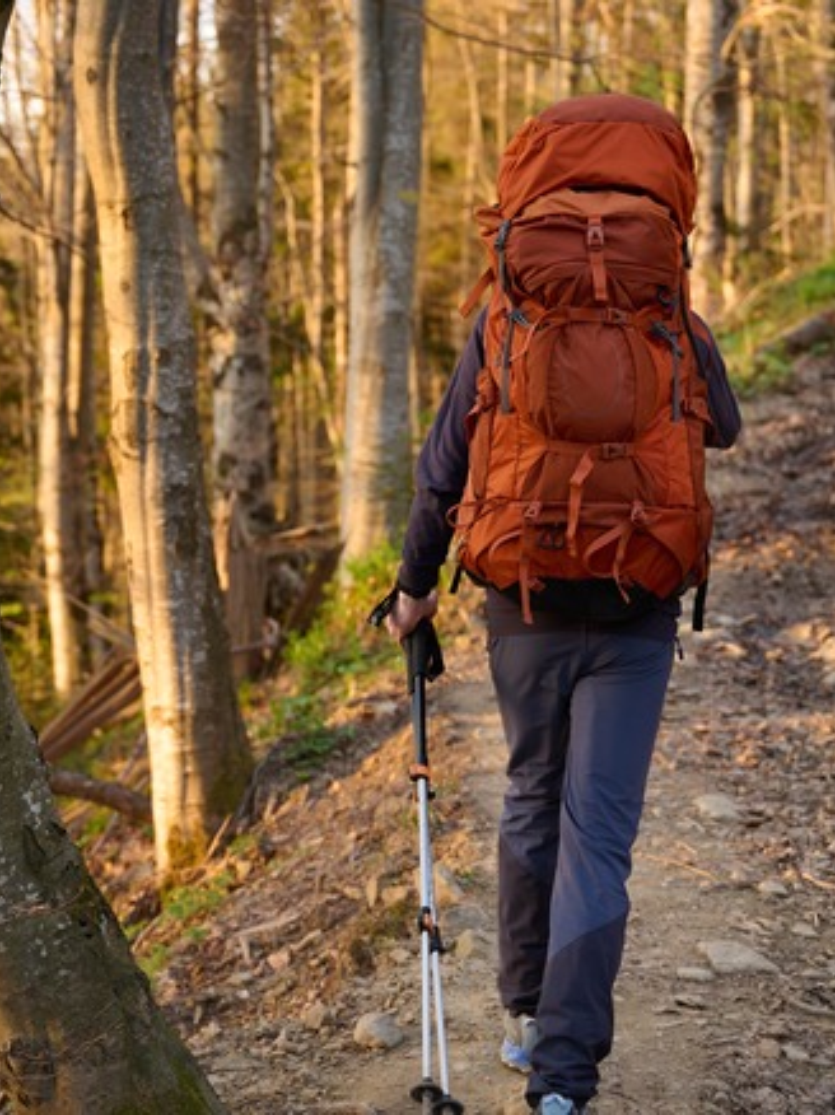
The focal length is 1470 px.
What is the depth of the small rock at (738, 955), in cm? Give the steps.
Edges: (698, 947), (778, 970)
Actual size ≈ 27.1 cm
Apparent size = sqrt((778 - 698)^2 + (970 - 947)^2) = 83 px
Depth = focal length * actual size / apparent size = 1470 * 27.1 / 83 = 480.0 cm
